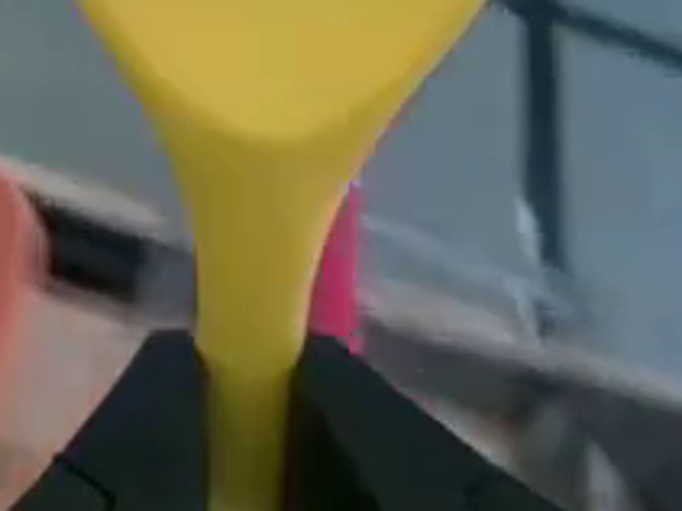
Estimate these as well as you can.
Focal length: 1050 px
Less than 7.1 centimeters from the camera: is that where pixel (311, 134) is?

No

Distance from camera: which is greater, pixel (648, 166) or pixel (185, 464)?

Looks like pixel (648, 166).

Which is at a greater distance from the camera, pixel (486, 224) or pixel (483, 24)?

Pixel (483, 24) is farther.

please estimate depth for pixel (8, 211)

Maybe 29.0 centimeters.

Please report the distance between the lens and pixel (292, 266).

That's 9.6 centimeters.

